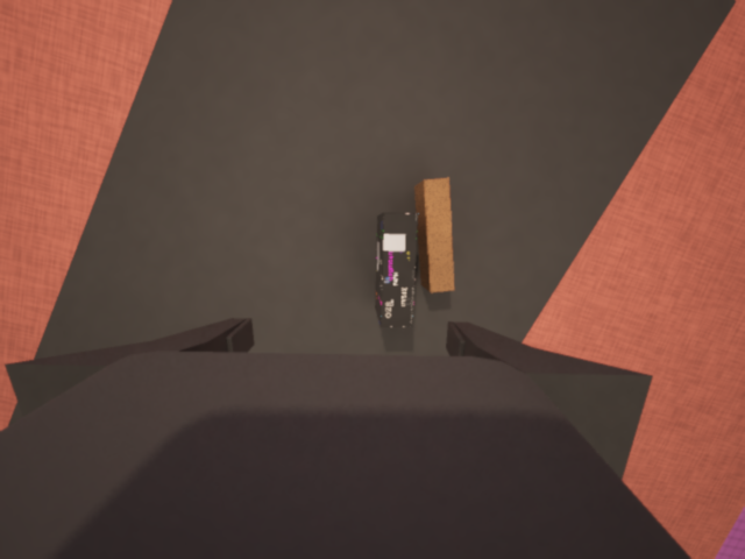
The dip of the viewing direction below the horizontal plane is 79°.
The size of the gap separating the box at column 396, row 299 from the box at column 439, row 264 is 1.0 cm.
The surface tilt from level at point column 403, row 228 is 0°.
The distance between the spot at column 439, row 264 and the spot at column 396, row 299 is 4.9 cm.
